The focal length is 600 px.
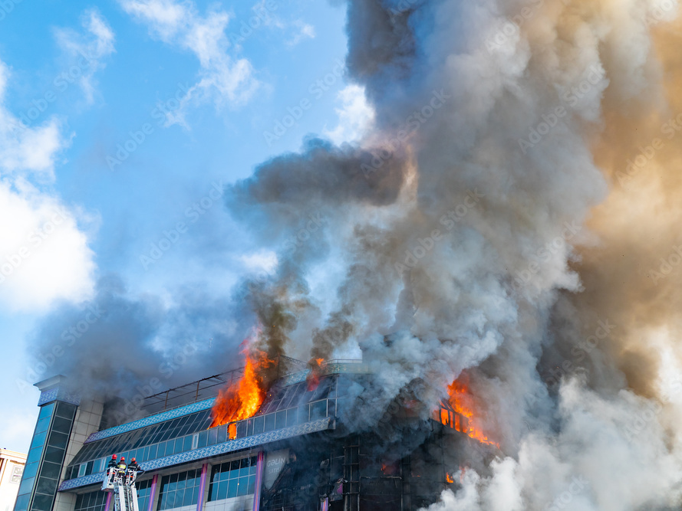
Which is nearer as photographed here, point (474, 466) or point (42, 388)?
point (474, 466)

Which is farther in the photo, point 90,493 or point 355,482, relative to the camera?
point 90,493

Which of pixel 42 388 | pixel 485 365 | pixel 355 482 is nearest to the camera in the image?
pixel 355 482

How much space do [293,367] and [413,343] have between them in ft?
51.0

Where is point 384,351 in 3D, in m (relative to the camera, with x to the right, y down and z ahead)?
(3.24, 7.12, 43.97)

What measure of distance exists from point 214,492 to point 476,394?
2239cm

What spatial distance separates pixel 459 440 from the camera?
44452 millimetres

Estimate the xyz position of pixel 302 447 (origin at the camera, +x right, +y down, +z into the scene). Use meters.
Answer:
(-2.73, 13.76, 42.73)

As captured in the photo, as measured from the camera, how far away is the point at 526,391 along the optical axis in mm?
49549

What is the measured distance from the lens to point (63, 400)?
2430 inches

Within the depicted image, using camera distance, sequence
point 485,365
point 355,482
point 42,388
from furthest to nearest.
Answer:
point 42,388 → point 485,365 → point 355,482

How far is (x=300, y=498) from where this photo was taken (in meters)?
41.0

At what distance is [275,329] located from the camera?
54.3 meters

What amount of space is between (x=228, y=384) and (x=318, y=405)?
1339cm

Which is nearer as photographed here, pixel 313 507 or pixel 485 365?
pixel 313 507

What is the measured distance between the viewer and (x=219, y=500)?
4601 cm

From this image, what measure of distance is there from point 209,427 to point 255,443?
7087 mm

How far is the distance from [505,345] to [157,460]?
30.9 meters

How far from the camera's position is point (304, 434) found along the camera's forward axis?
42.3 meters

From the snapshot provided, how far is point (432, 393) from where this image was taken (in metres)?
42.2

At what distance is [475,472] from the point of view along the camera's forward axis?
43.5 metres

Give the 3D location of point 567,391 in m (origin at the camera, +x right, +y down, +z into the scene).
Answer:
(19.16, 11.60, 50.14)

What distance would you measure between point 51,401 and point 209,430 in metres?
22.8
